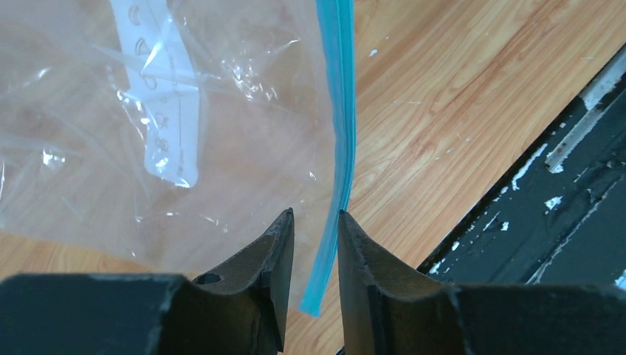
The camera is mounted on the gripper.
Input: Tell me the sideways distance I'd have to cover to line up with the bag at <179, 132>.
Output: Left: 9.9 cm
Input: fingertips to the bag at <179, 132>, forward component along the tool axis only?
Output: 8.9 cm
